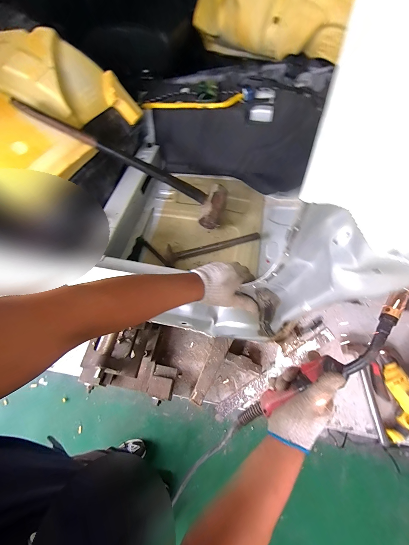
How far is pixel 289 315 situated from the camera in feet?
1.23

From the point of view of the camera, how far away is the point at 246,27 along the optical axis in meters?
0.99

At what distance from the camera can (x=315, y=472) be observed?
1.18 metres

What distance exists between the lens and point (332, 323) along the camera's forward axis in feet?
3.30

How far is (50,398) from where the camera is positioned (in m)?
1.32

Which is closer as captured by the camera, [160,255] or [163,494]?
[160,255]

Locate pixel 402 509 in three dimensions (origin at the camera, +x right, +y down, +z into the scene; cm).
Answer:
(92.5, 110.6, 108.8)

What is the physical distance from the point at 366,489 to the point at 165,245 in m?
1.43

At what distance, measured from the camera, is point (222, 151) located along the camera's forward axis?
2.891ft

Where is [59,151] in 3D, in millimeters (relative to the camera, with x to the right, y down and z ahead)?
(-382, -318, 613)

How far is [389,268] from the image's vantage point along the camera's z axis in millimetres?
235

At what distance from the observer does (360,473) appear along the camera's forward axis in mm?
1109

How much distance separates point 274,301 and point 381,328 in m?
0.17

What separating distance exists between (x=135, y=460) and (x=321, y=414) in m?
1.21

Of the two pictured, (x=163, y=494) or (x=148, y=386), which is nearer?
(x=148, y=386)

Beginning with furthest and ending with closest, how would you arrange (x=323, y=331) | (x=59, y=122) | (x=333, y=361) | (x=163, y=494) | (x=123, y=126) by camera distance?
(x=163, y=494)
(x=323, y=331)
(x=123, y=126)
(x=59, y=122)
(x=333, y=361)

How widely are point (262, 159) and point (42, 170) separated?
697mm

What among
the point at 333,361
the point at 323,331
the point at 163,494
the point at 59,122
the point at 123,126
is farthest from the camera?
the point at 163,494

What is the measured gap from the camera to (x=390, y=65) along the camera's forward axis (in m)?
0.16

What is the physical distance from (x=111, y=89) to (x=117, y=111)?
5.7 cm

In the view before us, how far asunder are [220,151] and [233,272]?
2.002 feet

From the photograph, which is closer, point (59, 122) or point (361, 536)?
point (59, 122)

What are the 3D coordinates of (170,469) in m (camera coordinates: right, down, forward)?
(-0.172, 0.990, 1.172)
